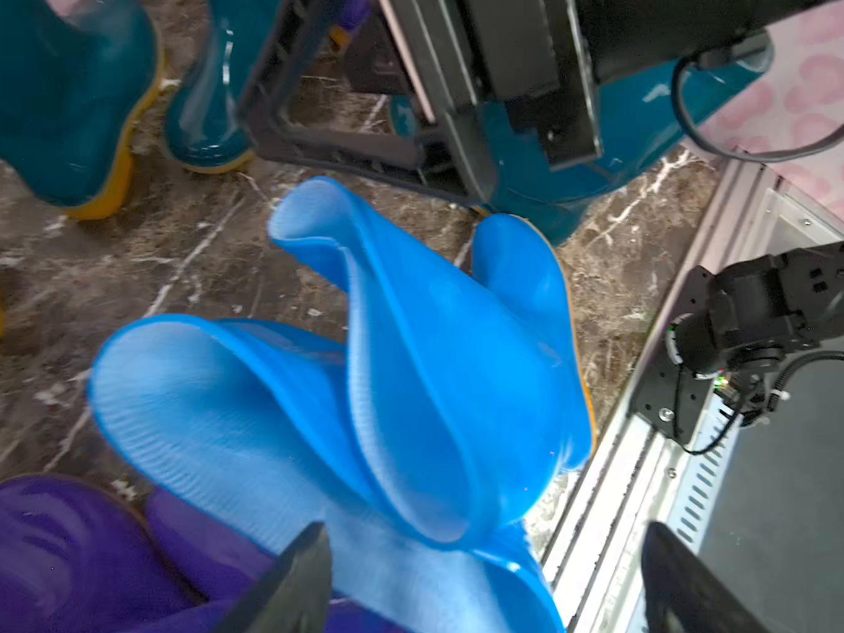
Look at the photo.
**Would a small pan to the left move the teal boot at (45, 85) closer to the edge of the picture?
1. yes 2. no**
2. no

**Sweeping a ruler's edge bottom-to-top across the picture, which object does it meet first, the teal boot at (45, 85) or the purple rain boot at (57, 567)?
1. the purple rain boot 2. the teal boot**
1. the purple rain boot

